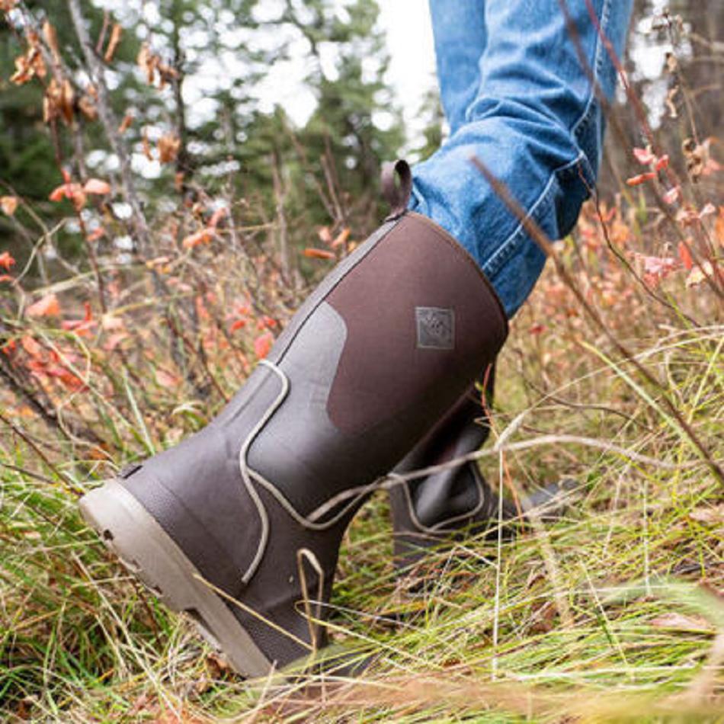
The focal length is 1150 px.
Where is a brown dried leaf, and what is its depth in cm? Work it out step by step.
Pixel: (681, 622)
Opposite edges: (651, 619), (712, 626)
Size in pixels = sqrt((712 - 651)^2 + (626 - 619)^2) = 61 px
Real size: about 4.3 cm
Distance = focal length * real size / size in pixels = 1150 * 4.3 / 61 = 81.1 cm
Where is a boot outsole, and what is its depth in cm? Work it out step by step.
Pixel: (169, 573)
Opposite edges: (91, 491), (265, 675)
Size in pixels = sqrt((265 - 91)^2 + (675 - 491)^2) = 253 px
Real size: about 20.9 cm
Distance = focal length * real size / size in pixels = 1150 * 20.9 / 253 = 95.0 cm
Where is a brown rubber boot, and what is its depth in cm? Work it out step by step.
Pixel: (305, 443)
Opposite edges: (176, 607), (458, 245)
Size in pixels = sqrt((458 - 176)^2 + (607 - 245)^2) = 459 px
Real size: about 39.9 cm
Distance = focal length * real size / size in pixels = 1150 * 39.9 / 459 = 100.0 cm
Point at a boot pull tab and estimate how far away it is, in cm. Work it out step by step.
Pixel: (396, 189)
Opposite edges: (395, 218), (398, 158)
Size in pixels = sqrt((398 - 395)^2 + (218 - 158)^2) = 60 px
Real size: about 5.3 cm
Distance = focal length * real size / size in pixels = 1150 * 5.3 / 60 = 101.6 cm
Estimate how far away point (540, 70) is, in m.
1.026
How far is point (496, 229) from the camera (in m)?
1.027
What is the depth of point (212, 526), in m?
0.972
